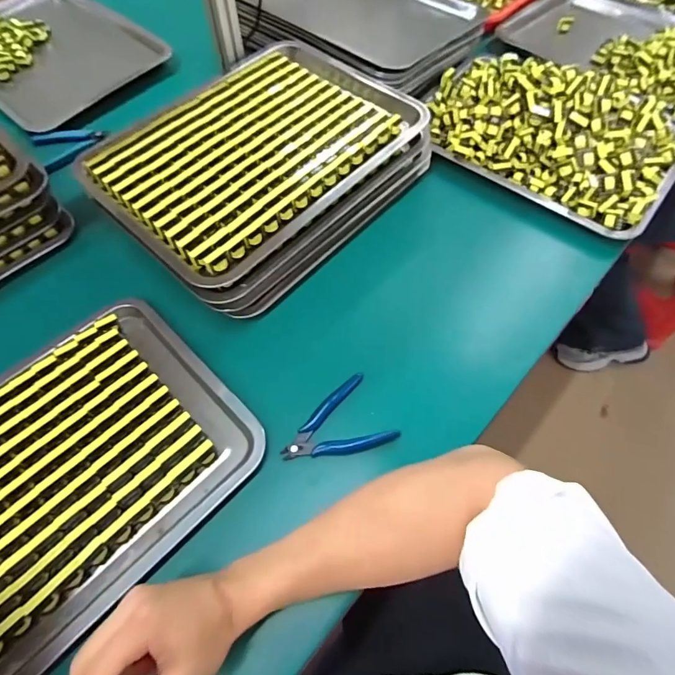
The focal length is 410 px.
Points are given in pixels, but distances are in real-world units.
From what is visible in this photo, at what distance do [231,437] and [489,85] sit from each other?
0.57 m

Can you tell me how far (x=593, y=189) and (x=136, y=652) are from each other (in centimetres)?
66.3

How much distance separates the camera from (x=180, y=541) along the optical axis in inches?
14.66

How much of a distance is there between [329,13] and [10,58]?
57.3 centimetres

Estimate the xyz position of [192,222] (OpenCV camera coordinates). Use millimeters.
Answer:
(-159, -126, 447)

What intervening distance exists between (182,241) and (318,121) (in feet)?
0.80

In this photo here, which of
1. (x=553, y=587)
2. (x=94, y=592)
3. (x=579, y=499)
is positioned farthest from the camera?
(x=94, y=592)

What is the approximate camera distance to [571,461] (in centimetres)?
108.2

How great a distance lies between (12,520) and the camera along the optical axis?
0.38 m

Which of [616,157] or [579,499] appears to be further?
[616,157]

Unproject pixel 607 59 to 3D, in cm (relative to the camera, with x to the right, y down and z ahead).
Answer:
(47.5, -49.0, 71.9)

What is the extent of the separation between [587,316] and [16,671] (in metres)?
1.33

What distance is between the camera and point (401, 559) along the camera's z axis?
332 mm

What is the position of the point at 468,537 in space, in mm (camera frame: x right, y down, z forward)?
(102, 156, 317)

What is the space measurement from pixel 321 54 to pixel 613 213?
0.47m

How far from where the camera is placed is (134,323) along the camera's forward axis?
1.632 feet

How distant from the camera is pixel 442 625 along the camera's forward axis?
18.09 inches

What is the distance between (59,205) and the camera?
0.55 m

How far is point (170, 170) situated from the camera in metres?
0.49

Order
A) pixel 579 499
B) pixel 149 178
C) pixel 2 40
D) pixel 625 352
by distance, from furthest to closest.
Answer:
pixel 625 352, pixel 2 40, pixel 149 178, pixel 579 499

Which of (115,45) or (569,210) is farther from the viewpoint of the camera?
(115,45)

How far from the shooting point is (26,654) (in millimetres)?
347

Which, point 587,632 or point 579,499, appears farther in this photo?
point 579,499
